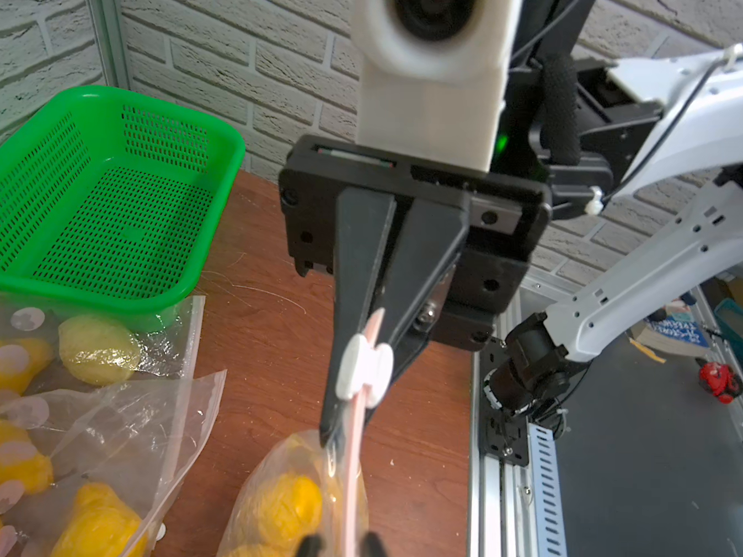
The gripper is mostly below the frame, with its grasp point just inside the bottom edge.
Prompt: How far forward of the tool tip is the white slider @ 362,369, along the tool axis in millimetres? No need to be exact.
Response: 23 millimetres

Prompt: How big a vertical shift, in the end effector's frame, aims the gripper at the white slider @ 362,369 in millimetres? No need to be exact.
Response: up by 35 millimetres

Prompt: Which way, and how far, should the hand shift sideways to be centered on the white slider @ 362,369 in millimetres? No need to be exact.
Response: right by 5 millimetres

